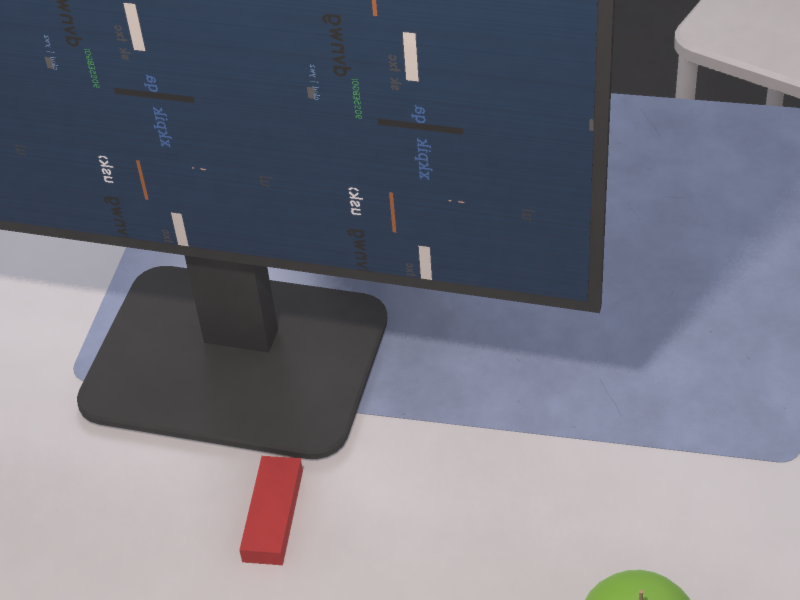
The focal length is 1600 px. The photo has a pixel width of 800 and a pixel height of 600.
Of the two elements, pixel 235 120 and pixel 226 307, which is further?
pixel 226 307

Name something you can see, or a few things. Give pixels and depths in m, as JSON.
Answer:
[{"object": "block", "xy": [271, 510], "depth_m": 1.160}]

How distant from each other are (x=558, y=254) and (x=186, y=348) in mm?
342

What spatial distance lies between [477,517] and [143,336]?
32.1 cm

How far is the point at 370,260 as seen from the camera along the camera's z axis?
115.0 centimetres

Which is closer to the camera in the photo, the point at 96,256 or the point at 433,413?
the point at 433,413

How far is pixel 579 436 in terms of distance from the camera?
1208 mm

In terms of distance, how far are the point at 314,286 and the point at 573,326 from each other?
21.5 cm

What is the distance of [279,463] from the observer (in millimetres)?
1189

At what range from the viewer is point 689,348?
1.262 metres

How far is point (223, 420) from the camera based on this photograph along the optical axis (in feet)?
4.027

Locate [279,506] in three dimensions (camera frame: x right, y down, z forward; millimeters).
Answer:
(-88, 150, 1162)

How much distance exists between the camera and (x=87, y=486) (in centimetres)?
120.5

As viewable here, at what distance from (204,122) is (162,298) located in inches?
10.52

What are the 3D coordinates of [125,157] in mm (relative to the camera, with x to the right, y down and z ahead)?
(-195, -101, 1136)

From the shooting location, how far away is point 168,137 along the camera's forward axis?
111.0 centimetres

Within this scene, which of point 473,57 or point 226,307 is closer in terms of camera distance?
point 473,57

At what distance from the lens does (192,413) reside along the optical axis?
48.59 inches
